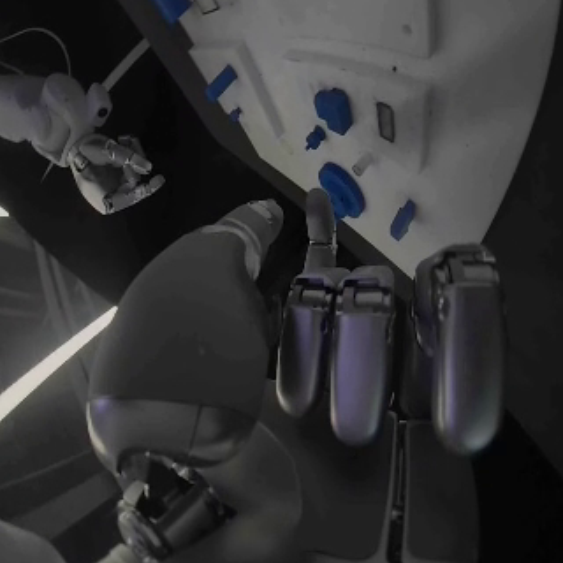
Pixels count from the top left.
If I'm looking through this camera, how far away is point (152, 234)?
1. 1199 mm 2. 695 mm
1
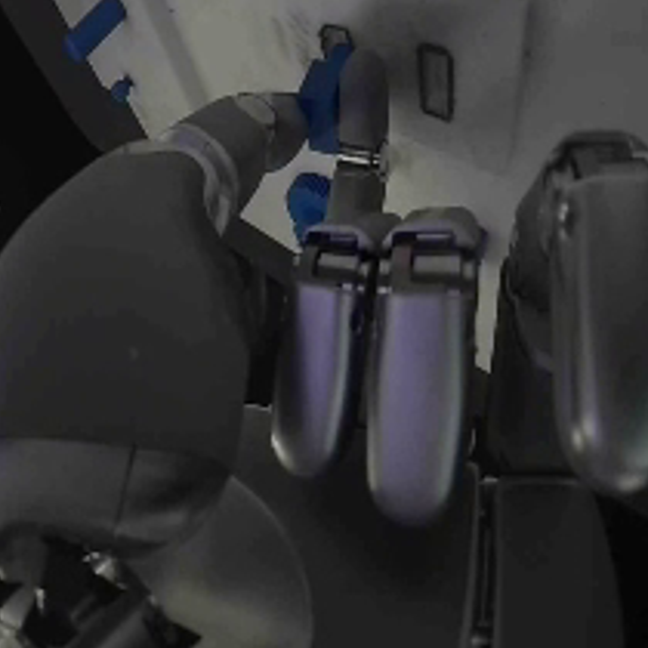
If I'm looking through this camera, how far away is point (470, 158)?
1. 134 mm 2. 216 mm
1
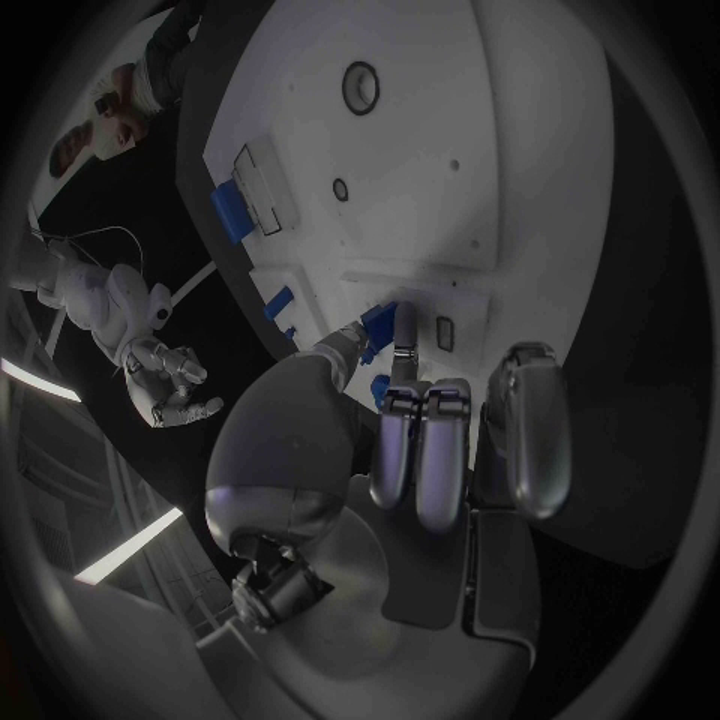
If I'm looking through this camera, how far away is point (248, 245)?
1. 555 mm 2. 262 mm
2
